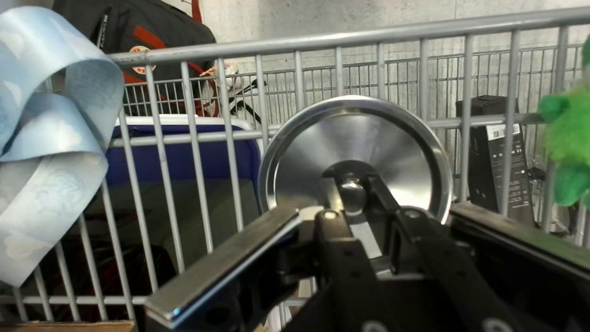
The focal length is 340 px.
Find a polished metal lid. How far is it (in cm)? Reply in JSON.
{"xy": [354, 142], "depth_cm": 17.4}
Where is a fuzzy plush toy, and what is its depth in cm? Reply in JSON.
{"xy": [571, 139], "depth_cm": 13.6}
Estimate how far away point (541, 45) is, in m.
0.74
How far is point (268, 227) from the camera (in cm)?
11.7
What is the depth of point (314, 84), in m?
0.82
